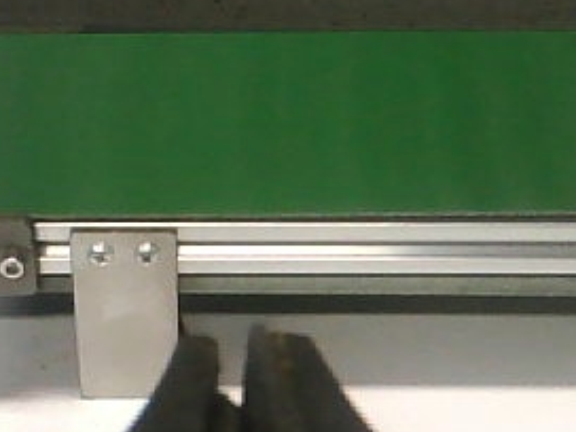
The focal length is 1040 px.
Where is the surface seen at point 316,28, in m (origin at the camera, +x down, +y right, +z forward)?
(-0.091, 0.014, 0.500)

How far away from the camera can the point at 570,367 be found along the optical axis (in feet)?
1.25

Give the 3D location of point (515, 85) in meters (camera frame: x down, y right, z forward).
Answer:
(-0.052, 0.090, 0.413)

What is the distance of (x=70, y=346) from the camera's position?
381 mm

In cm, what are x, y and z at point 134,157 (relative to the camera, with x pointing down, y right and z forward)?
(-2.0, -5.3, 35.8)

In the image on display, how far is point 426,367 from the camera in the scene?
0.38 metres

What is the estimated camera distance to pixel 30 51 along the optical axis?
0.43 metres

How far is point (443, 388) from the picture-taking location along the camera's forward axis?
369 mm

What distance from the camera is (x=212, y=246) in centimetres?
33.1

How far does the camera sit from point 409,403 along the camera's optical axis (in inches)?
14.26

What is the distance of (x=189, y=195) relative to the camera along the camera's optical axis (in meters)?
0.34

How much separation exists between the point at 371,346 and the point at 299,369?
285 mm

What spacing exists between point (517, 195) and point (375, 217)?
0.161ft

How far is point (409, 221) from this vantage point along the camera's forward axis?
0.33m

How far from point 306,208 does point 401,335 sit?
0.275 ft

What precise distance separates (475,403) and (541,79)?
136 mm

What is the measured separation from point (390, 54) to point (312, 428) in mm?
355

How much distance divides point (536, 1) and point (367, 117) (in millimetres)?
156
